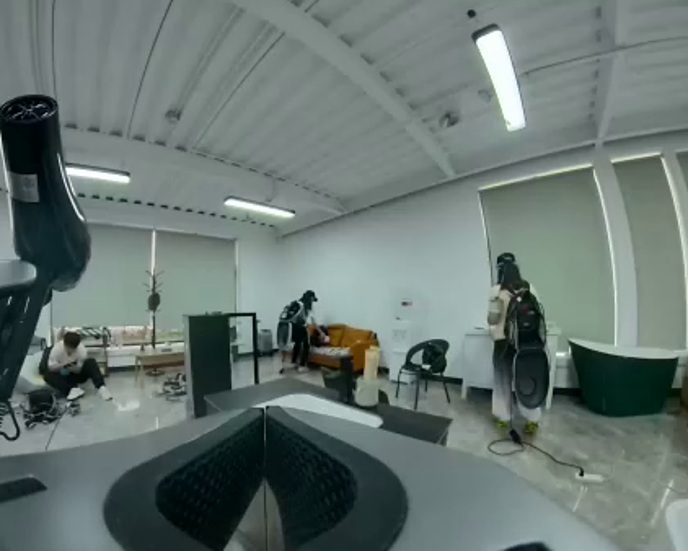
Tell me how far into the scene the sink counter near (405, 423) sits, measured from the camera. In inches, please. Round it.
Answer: about 29 inches
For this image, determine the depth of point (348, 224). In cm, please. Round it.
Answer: about 440 centimetres
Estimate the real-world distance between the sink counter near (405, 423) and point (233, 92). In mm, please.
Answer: about 2380 millimetres
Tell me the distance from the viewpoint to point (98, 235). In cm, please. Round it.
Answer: about 274 centimetres
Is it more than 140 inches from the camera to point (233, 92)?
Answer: no
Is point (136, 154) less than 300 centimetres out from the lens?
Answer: yes
